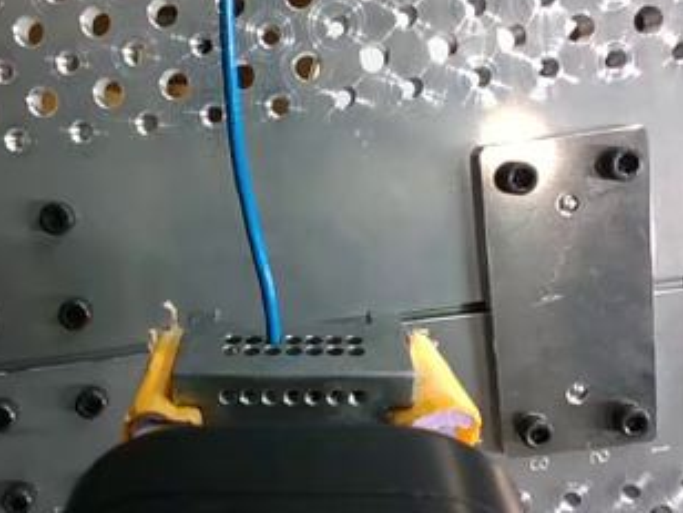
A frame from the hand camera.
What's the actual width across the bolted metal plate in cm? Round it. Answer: 5 cm
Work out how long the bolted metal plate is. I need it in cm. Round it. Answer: 10 cm
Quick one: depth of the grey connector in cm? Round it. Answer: 11 cm
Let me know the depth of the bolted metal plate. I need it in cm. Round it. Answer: 21 cm
